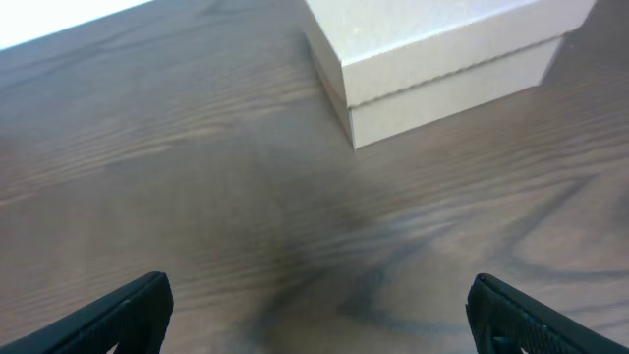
### what's the forward distance to the box near column 418, row 58 from the fingertips along the approach axis
Give it in meters. Answer in a sentence.
The gripper's remaining advance to be level with the box near column 418, row 58 is 0.176 m.

### do i go right to grab the box near column 418, row 58? (Y/N)
Y.

### How far should the fingers shift up or down, in the wrist frame, to be in line with the box near column 418, row 58, in meters? Answer in a sentence.
The up/down offset of the box near column 418, row 58 from the tool axis, in the end effector's frame, is 0.048 m up.

